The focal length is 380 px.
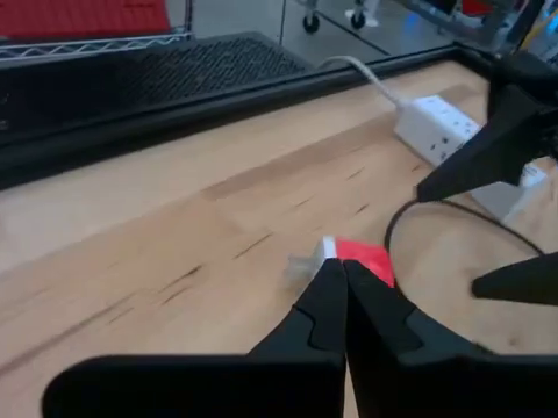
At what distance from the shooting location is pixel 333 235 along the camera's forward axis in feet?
0.832

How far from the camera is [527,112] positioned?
189mm

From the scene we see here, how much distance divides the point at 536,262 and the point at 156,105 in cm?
25.7

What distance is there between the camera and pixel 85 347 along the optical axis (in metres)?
0.169

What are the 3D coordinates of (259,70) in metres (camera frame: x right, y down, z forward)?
(-0.036, -0.268, 0.735)

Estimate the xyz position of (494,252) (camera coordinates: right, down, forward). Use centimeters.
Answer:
(16.8, 3.4, 28.0)

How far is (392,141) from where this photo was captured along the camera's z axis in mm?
362

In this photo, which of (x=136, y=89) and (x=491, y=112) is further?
(x=136, y=89)

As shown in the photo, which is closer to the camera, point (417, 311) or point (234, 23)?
point (417, 311)

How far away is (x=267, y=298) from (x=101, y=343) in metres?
0.081

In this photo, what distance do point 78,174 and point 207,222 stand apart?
8.4 centimetres

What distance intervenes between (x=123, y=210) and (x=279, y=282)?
10.1 centimetres

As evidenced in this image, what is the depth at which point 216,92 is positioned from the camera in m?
0.312

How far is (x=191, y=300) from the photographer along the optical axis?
0.196 m

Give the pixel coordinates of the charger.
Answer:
(357, 258)

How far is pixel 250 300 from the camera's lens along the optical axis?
0.204 m

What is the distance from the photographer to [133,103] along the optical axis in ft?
1.836

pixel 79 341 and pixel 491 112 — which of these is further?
pixel 491 112
